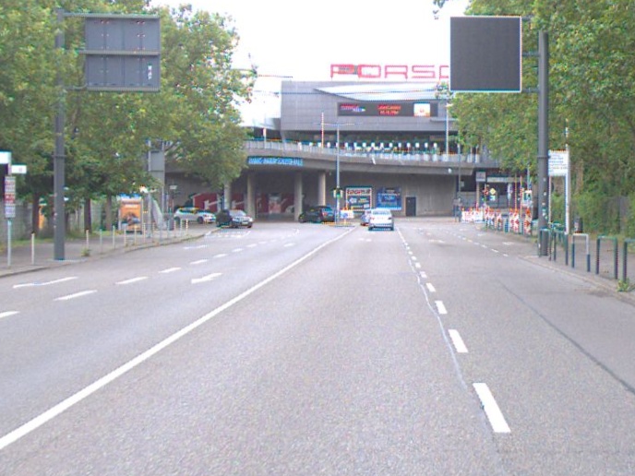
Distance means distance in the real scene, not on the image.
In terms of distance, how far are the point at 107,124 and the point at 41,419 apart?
6106 cm

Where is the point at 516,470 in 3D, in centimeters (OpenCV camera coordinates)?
(119, 133, 889)

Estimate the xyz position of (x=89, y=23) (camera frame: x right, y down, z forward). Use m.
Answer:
(-7.39, -6.69, 49.82)

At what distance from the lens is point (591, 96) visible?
53605 millimetres

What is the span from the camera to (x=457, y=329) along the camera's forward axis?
19.4m

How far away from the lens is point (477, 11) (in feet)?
175

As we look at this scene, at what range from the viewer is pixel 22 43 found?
42.1m

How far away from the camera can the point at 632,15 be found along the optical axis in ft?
145

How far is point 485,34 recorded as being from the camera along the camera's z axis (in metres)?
48.8

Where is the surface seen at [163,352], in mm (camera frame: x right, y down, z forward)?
(-1631, 1181, 16406)

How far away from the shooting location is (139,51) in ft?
164

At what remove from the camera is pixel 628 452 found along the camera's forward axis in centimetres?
957

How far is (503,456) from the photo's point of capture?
9516 mm
